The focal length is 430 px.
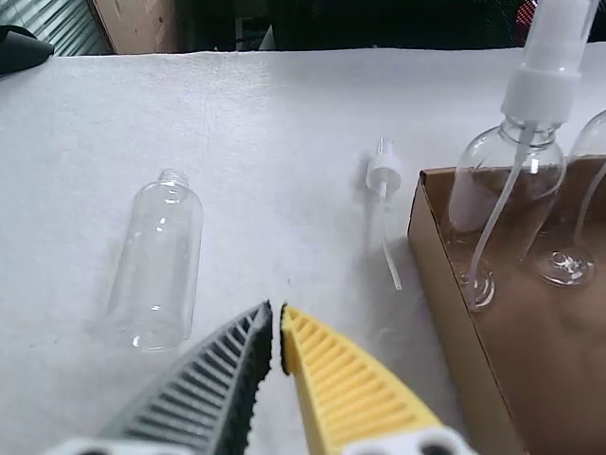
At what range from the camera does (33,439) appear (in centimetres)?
19.2

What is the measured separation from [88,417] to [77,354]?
3.6 centimetres

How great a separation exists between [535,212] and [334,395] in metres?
0.128

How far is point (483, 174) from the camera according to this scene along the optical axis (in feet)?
0.574

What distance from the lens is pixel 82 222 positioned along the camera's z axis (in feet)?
0.932

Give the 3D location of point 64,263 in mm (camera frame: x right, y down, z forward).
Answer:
(-146, 21, 261)

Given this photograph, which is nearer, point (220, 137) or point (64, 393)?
point (64, 393)

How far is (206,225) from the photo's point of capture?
0.279 m

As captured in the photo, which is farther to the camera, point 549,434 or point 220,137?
point 220,137

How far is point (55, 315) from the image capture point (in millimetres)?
237

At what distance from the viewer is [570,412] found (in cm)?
19.2

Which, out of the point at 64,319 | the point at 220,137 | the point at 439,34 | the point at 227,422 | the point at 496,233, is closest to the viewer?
the point at 227,422

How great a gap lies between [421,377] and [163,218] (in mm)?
186

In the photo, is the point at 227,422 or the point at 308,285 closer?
the point at 227,422

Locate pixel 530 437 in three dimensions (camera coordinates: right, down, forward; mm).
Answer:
(99, 91, 186)

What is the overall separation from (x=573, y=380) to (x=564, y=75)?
0.143 meters

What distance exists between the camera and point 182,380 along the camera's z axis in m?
0.093

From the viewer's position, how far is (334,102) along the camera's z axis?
37.1 centimetres

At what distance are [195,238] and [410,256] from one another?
0.133 meters

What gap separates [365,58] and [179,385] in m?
0.396

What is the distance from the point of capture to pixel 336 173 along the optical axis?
0.308 meters

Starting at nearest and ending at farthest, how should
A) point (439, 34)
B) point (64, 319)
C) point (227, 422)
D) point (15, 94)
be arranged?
1. point (227, 422)
2. point (64, 319)
3. point (15, 94)
4. point (439, 34)

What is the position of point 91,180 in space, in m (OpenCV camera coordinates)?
(-0.155, -0.035, 0.313)
